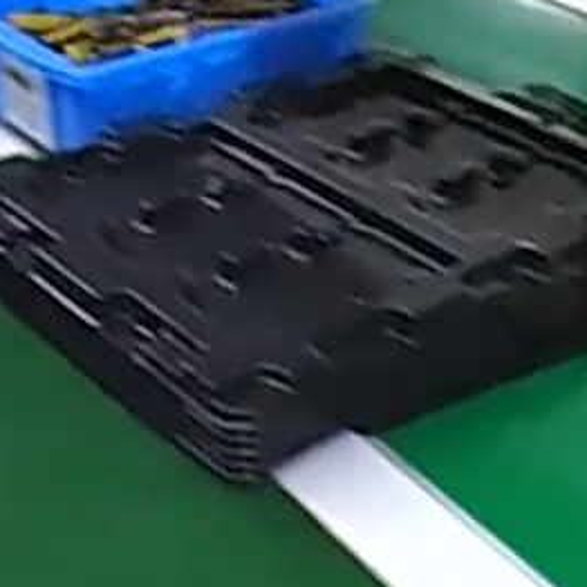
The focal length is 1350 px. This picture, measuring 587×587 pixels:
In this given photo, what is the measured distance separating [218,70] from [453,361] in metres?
0.23

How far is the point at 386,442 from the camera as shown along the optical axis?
51.8 cm

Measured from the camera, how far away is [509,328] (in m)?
0.54

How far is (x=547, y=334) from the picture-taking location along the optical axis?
0.55m

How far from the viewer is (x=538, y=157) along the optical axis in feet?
2.05

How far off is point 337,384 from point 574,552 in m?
0.12

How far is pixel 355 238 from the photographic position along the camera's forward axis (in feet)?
1.90

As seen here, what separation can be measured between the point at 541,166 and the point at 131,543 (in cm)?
27.6

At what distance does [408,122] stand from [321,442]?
0.684 ft

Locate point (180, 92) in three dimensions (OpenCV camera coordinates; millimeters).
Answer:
(-56, -100, 674)

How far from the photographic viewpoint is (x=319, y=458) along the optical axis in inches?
19.49

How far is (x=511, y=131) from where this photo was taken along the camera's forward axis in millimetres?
642

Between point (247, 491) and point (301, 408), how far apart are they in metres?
0.04

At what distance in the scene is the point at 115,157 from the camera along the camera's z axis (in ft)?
2.07

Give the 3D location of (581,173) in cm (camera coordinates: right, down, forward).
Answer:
(13.5, -5.6, 62.2)

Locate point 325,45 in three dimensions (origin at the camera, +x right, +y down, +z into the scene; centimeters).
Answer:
(1.8, -13.5, 73.0)

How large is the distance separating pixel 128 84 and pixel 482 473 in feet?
0.88

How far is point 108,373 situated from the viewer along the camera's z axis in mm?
554
